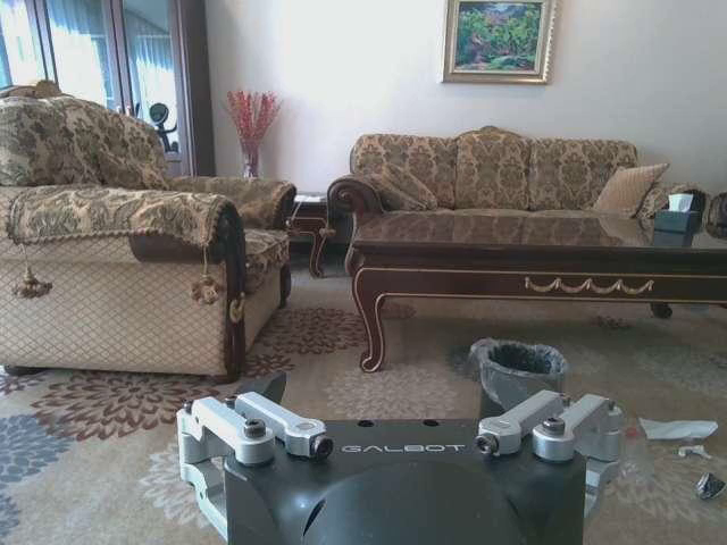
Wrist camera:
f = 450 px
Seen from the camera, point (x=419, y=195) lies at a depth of 2835 mm.
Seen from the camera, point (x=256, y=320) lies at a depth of 1841 mm.
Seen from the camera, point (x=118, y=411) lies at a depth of 1390 mm.
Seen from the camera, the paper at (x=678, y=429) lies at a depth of 1292 mm.
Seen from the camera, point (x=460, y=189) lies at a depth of 3241 mm.
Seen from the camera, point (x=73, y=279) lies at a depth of 1423 mm.
